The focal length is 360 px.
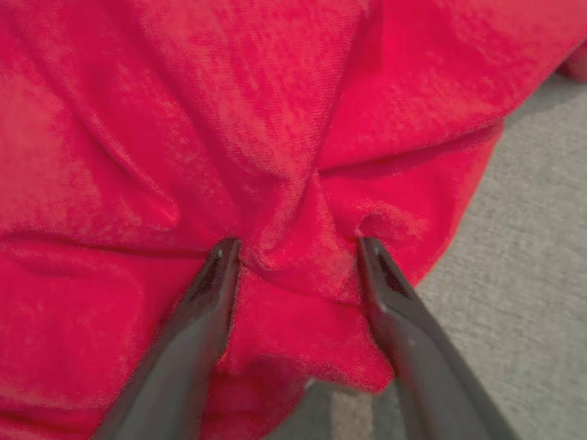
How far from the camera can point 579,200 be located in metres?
0.103

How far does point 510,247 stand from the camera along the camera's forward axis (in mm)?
97

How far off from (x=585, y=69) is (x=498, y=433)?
13.2 cm

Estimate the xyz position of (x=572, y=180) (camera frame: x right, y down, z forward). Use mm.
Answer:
(86, -12, 107)

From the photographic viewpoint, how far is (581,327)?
0.087 metres

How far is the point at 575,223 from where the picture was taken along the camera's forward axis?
0.100 metres

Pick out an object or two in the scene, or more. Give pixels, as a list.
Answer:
- garment [131,125]

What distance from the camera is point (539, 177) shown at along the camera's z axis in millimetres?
107

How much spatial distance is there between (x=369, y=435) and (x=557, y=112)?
120 millimetres

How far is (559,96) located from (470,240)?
7.2 centimetres

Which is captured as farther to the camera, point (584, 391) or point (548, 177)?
point (548, 177)

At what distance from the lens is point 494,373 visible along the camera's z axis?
8.3cm

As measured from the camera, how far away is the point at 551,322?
0.088 m

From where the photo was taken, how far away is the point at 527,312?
8.9 cm

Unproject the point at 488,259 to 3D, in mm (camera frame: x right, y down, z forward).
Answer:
(52, 11, 95)

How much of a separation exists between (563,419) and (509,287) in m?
0.032
